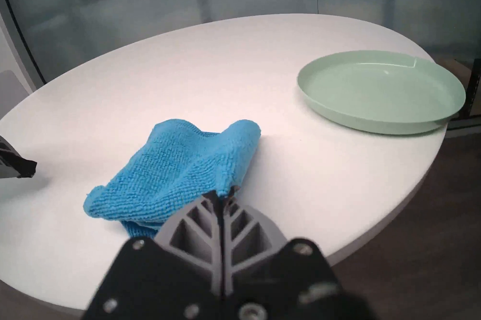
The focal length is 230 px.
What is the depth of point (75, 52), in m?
1.056
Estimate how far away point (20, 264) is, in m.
0.157
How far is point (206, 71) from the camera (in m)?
0.422
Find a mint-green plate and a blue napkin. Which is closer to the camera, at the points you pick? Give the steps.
Mint-green plate: at (367, 90), depth: about 26.5 cm
Blue napkin: at (165, 176), depth: about 15.3 cm
Comparison: 15.3 < 26.5
Closer to the camera: blue napkin
